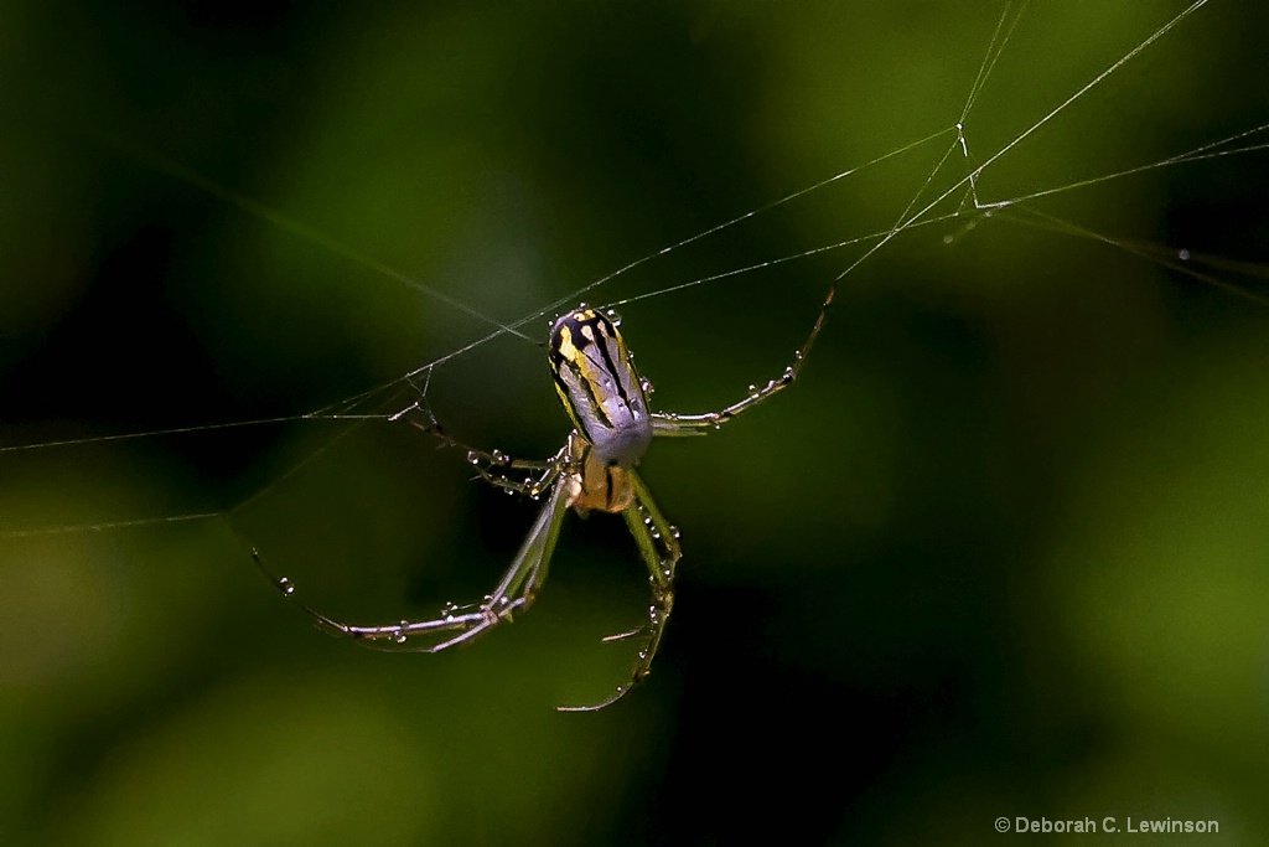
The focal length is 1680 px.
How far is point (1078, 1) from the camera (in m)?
0.060
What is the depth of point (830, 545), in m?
0.064
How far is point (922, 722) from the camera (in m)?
0.065
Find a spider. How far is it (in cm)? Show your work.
Location: (576, 486)
Endpoints: (434, 649), (830, 288)
Apparent span = √((830 − 434)² + (649 − 288)²) = 536 px
Real span ≈ 1.7 cm
Depth = focal length × real span / apparent span = 1680 × 1.7 / 536 = 5.3 cm
